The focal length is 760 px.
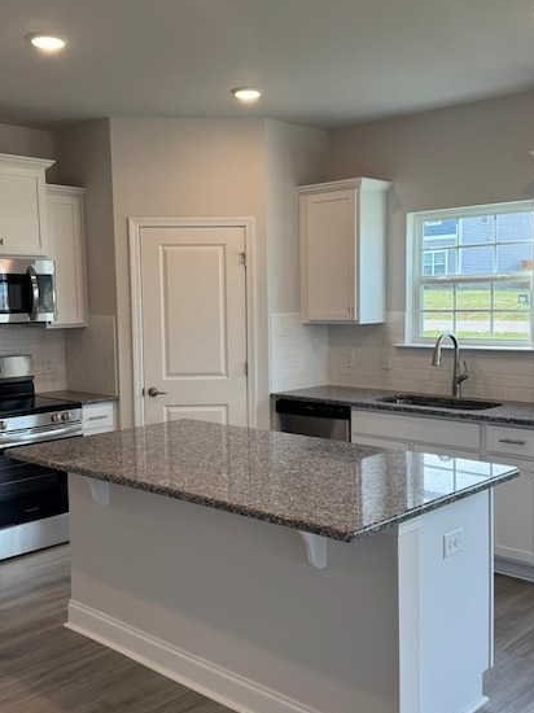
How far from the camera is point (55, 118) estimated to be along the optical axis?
501 centimetres

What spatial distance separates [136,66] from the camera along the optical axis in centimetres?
389

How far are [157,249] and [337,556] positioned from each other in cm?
308

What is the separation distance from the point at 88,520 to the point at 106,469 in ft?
2.41

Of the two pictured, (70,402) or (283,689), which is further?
(70,402)

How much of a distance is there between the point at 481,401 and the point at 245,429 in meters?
1.75

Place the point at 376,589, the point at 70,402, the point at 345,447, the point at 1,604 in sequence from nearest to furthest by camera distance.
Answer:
the point at 376,589
the point at 345,447
the point at 1,604
the point at 70,402

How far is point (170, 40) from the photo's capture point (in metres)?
3.51

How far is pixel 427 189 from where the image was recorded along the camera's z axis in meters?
5.03

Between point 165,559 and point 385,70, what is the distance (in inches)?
108

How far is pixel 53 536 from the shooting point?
4.80 m

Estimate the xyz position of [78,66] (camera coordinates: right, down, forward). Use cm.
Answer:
(-96, -147, 387)

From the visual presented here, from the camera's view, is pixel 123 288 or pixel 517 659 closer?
pixel 517 659

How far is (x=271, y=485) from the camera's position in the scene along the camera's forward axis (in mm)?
2561

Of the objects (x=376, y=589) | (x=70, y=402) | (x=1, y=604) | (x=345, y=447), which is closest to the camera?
(x=376, y=589)

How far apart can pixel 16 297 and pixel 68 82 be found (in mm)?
1403

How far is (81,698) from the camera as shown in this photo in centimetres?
297

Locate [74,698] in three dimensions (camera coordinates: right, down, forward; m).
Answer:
(-0.75, 1.34, 2.97)

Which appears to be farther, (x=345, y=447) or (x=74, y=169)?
(x=74, y=169)

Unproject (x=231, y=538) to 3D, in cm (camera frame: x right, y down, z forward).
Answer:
(-13, 68, 284)

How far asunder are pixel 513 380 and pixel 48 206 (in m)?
3.18

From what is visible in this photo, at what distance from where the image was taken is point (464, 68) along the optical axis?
402cm

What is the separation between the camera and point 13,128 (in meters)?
5.20
